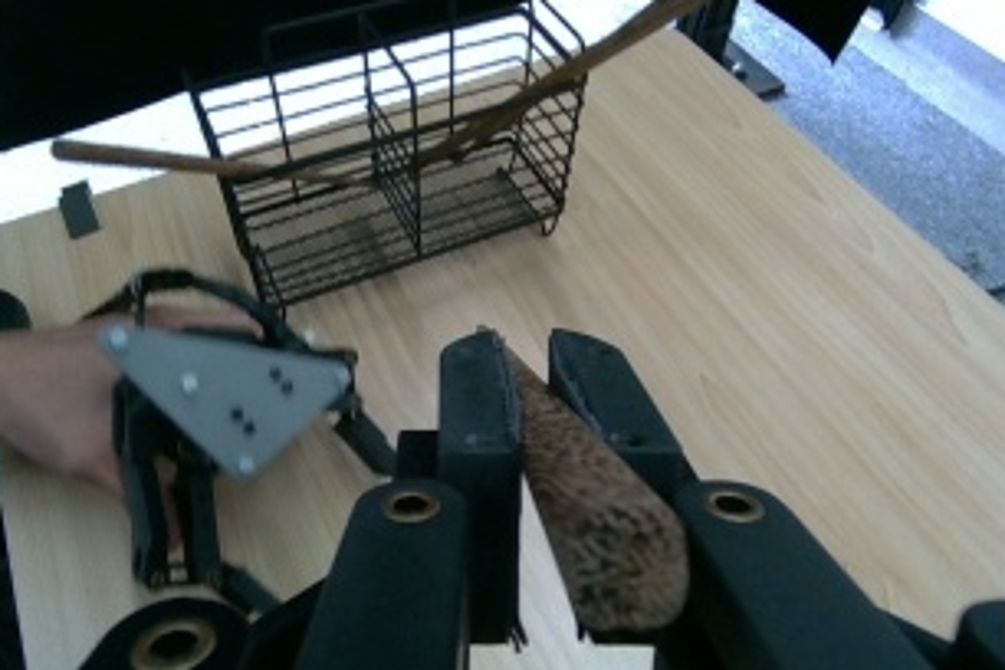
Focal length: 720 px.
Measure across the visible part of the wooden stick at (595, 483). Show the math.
Physical span ≈ 1.1 cm
Edges: (536, 505), (631, 471)
Span in the image = sqrt((631 - 536)^2 + (505 - 471)^2) = 101 px
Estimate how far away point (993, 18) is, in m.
1.552
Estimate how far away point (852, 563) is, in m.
0.362
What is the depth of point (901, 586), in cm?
35.6
